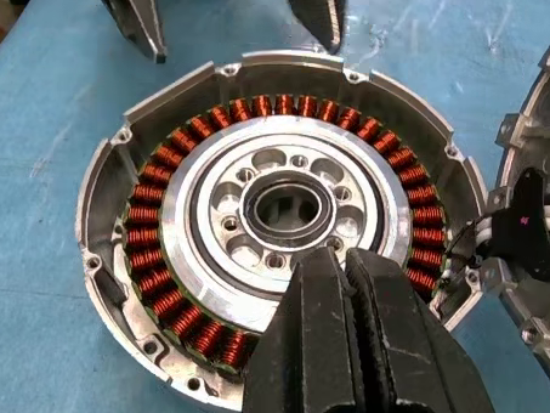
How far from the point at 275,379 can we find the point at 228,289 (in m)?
0.049

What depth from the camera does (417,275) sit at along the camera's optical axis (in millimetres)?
112

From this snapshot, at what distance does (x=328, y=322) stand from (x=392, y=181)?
0.218 ft

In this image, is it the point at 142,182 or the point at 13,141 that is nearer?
the point at 142,182

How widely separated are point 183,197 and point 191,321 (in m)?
0.031

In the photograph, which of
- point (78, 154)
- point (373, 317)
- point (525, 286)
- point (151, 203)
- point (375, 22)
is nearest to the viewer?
point (373, 317)

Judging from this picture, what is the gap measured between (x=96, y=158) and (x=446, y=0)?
0.188 metres

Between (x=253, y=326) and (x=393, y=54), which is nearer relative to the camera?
(x=253, y=326)

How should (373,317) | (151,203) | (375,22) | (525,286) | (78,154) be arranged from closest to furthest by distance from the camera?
(373,317)
(525,286)
(151,203)
(78,154)
(375,22)

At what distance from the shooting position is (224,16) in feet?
0.714

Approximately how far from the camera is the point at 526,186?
0.100 meters

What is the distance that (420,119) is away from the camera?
13.0 cm

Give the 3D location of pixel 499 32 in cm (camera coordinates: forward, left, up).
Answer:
(21.9, -10.3, 8.0)

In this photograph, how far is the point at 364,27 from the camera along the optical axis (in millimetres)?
214

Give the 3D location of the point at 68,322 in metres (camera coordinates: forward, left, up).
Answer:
(0.142, 0.061, -0.034)

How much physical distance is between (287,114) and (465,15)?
140mm

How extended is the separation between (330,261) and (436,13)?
181 millimetres

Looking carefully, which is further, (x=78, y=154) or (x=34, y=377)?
(x=78, y=154)

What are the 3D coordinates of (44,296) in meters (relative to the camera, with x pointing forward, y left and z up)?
(0.146, 0.070, -0.028)

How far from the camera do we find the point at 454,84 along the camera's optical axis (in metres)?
0.199

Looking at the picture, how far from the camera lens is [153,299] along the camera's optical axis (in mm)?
110

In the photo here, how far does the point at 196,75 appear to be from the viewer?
132 millimetres

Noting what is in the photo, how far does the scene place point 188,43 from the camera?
0.208 meters
